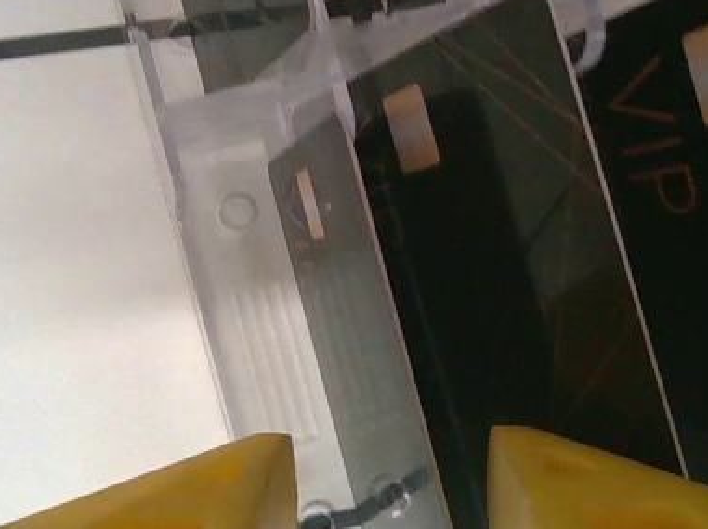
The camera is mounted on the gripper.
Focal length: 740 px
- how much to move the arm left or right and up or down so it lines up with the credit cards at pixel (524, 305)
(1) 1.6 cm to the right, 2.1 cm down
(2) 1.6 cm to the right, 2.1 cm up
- (2) 1.6 cm to the right, 2.1 cm up
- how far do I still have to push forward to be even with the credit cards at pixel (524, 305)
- 0.6 cm
